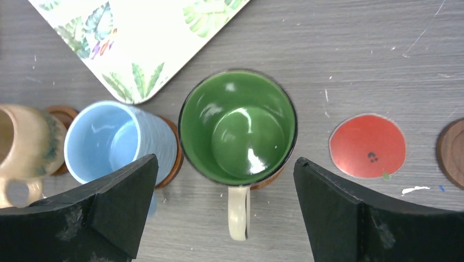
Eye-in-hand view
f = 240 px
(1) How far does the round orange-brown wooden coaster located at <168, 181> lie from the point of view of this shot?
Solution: About 0.314 m from the camera.
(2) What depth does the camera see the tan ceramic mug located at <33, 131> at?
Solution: I'd say 0.280 m.
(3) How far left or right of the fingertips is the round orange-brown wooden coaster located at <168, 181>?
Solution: Approximately 0.078 m to the left.
